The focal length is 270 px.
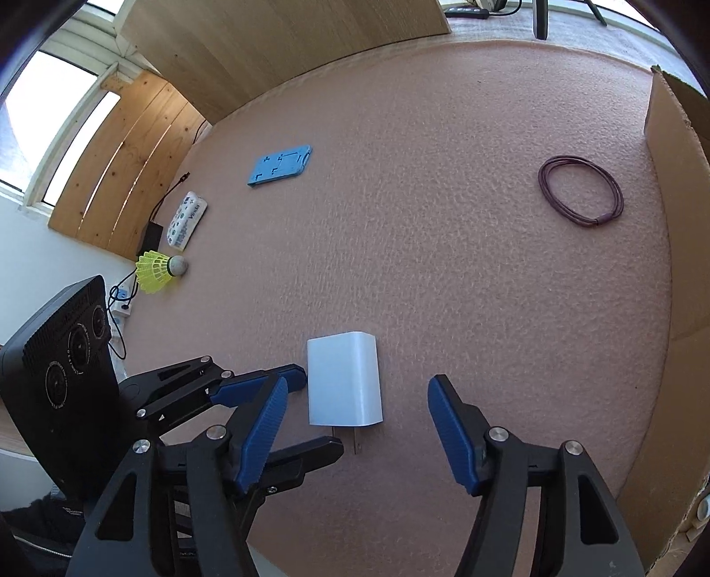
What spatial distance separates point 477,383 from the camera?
0.12 meters

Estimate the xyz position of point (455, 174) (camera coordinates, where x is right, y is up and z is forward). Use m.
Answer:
(0.061, 0.082, 0.146)

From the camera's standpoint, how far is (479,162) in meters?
0.14

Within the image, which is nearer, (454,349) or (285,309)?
(454,349)

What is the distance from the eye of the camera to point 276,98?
324 mm

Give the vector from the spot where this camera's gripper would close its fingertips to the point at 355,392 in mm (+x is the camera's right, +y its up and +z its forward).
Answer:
(-2, -3, -7)

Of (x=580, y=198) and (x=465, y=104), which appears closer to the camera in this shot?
(x=580, y=198)

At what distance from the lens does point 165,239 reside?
39.3cm

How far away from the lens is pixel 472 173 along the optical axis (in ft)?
0.46

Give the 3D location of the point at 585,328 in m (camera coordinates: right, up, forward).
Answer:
(0.106, -0.010, 0.094)

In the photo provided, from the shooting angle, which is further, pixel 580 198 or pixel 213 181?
pixel 213 181

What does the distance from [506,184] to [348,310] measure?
12.0cm

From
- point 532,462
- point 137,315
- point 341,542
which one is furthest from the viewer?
point 137,315

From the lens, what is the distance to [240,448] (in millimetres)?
70

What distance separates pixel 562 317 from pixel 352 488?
0.468 ft

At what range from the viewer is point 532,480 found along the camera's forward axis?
0.06m

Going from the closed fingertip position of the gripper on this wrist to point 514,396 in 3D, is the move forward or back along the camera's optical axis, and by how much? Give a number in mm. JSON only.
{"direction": "back", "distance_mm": 23}

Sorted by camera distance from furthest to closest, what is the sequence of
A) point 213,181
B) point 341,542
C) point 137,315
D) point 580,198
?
point 137,315 > point 213,181 > point 341,542 > point 580,198

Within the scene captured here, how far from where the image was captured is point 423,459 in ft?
0.39

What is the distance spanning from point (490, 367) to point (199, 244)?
0.33m

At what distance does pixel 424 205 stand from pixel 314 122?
0.18 metres

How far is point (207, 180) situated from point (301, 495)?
0.43 m

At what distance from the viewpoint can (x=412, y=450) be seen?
123 mm

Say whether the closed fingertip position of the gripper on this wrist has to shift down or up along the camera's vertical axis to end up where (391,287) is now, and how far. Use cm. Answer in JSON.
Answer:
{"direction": "up", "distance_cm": 4.8}

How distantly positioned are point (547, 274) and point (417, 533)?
149 millimetres

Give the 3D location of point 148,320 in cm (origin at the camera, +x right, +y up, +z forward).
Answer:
(-33.7, -2.0, 34.9)

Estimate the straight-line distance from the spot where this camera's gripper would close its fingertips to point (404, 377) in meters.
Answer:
0.02
